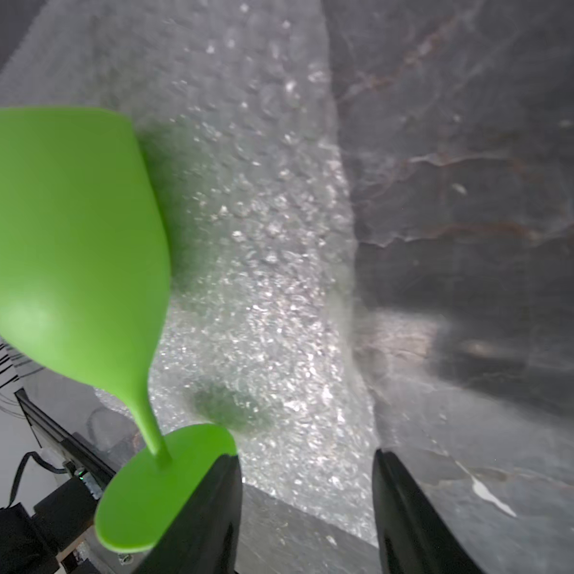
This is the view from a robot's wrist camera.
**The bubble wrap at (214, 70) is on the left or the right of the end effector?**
left

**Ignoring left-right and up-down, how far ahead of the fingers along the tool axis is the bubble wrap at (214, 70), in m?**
0.078 m

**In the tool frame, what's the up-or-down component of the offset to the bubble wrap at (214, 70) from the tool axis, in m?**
0.102 m up

